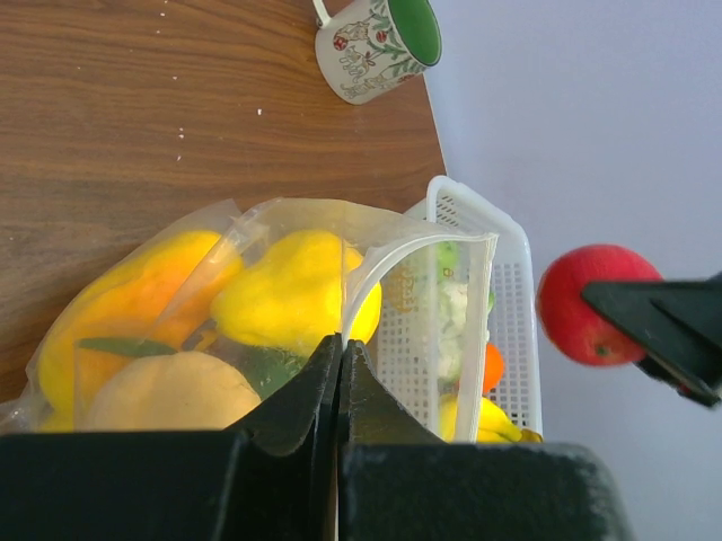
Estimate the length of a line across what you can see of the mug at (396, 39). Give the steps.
Physical size ~ 14.5 cm
Endpoints: (319, 65), (438, 25)
Size in pixels = sqrt((438 - 319)**2 + (65 - 25)**2) = 126 px
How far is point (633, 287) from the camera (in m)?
0.249
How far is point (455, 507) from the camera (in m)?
0.030
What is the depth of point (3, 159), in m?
0.275
